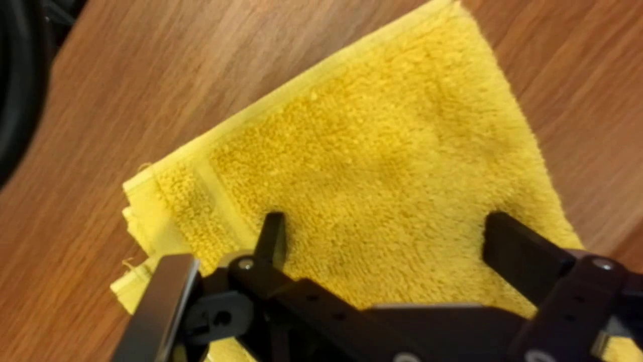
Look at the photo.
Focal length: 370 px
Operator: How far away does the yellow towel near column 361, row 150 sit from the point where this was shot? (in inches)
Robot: 6.3
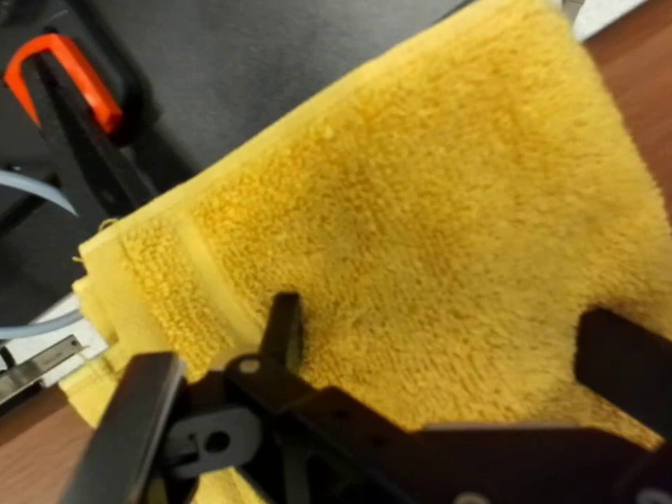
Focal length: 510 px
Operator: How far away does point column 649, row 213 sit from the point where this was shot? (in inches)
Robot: 5.2
